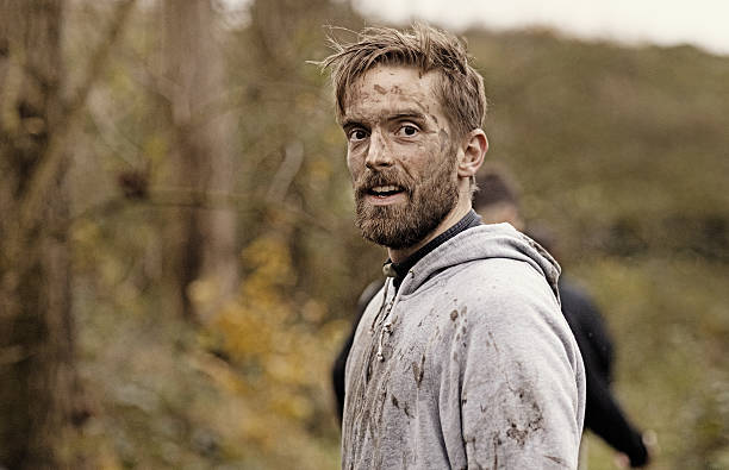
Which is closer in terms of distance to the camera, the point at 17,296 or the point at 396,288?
the point at 396,288

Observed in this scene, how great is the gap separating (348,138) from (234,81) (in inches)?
328

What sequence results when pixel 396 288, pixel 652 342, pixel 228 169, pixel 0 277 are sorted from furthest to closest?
pixel 652 342 > pixel 228 169 > pixel 0 277 > pixel 396 288

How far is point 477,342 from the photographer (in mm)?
1733

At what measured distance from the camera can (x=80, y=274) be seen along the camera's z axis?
8.11 metres

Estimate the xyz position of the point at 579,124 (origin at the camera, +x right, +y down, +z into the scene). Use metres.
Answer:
(5.44, -2.80, 21.72)

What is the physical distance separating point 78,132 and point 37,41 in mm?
539

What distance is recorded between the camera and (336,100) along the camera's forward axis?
2.26 m

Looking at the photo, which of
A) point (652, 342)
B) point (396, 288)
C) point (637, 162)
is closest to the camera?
point (396, 288)

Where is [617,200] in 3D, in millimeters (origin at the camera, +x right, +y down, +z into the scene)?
(5683, -776, 19281)

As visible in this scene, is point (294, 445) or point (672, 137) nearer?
point (294, 445)

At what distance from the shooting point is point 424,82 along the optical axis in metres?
2.07

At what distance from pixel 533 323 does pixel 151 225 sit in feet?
29.3

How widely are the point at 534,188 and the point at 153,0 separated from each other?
1240cm

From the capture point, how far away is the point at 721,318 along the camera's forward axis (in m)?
13.6

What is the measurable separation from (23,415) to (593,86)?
66.2 feet

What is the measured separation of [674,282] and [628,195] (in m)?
4.00

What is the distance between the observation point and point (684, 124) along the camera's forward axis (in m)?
21.6

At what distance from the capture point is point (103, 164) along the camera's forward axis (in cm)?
883

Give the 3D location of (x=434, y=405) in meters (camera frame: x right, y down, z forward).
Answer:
(0.15, 0.37, 1.85)

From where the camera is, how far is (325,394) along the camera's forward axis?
360 inches

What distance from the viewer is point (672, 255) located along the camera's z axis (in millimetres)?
17609

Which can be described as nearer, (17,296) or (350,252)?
(17,296)
